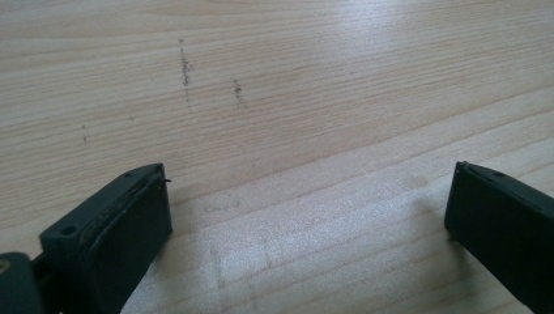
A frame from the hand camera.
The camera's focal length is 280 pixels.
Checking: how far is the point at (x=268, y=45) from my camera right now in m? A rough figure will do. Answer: 0.13 m
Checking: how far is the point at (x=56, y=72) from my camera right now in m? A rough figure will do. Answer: 0.13 m
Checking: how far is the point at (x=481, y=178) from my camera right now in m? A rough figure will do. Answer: 0.07 m
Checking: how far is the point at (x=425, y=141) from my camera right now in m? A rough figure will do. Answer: 0.11 m
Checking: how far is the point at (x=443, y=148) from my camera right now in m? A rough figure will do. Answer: 0.11 m
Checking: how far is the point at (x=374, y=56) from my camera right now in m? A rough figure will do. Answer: 0.13 m
